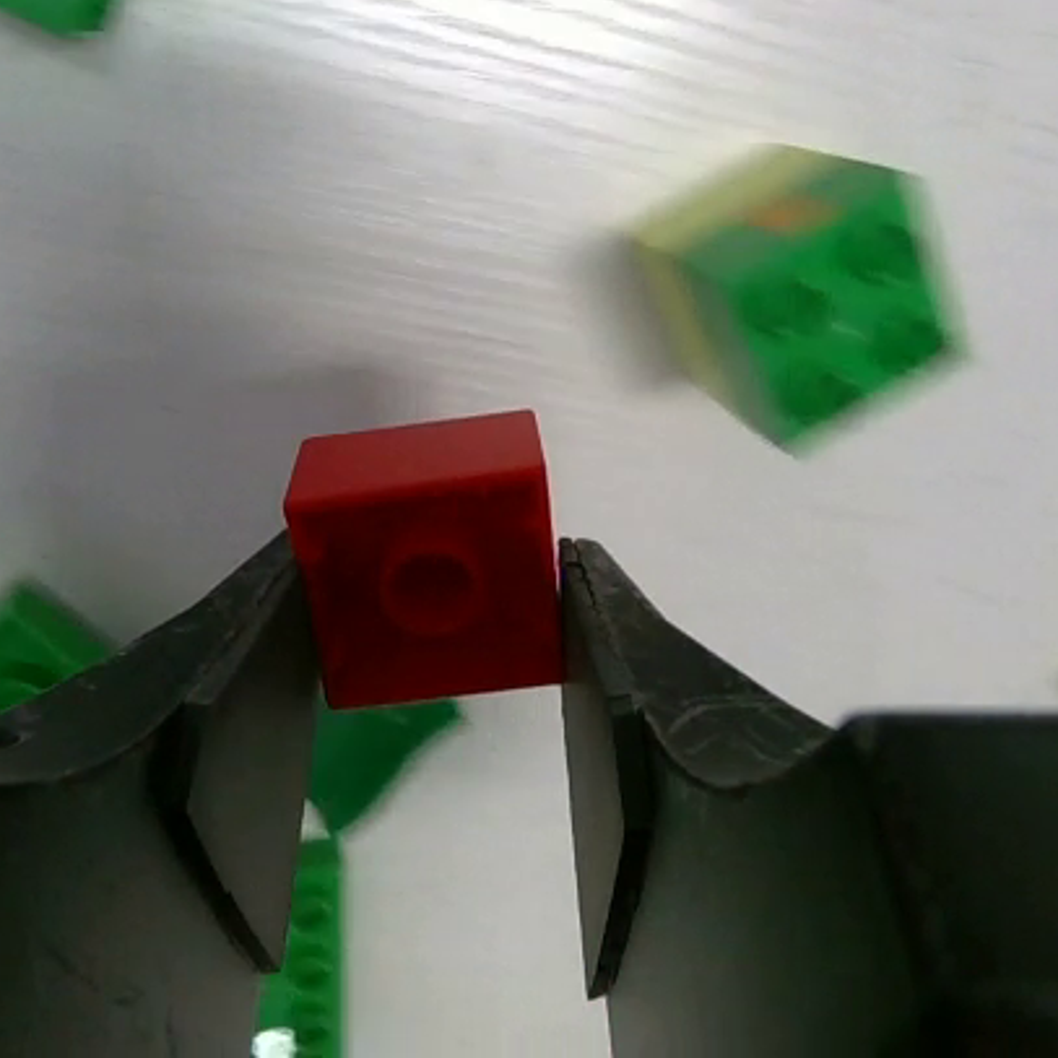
Question: Scanning sideways across the image, starting from which edge, right or left, would the dark green lego at (27, 640) turn up sooner?
Answer: left

Question: If the dark green lego at (27, 640) gets towed away from the middle of the image, which side goes first, right or left?
Answer: left

